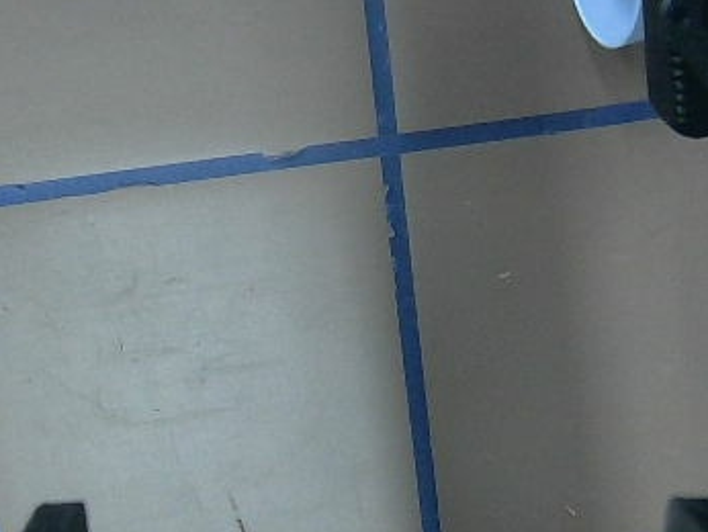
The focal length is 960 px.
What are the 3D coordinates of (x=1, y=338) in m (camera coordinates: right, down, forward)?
(-0.185, 0.038, 0.494)

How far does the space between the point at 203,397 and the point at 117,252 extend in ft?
0.291

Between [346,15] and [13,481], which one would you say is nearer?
[346,15]

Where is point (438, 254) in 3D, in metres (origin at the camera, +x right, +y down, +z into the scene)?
(0.043, -0.006, 0.493)

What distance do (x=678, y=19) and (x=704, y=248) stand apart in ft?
0.717

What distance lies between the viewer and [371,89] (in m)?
0.478

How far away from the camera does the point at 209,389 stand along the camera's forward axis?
19.75 inches

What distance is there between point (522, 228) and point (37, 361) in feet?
0.858

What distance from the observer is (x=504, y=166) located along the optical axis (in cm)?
48.6

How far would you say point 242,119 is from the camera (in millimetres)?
478

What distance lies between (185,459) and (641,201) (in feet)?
0.893

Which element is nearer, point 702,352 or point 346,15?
point 346,15

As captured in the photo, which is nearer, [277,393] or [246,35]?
[246,35]

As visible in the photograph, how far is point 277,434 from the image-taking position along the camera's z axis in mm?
507

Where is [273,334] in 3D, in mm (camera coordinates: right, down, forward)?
(-42, 36, 498)

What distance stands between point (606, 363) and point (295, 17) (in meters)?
0.238

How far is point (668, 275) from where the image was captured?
0.498 meters

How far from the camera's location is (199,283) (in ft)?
1.614

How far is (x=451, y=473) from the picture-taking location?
513mm

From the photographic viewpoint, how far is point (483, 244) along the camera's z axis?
493mm

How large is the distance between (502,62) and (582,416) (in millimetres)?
189
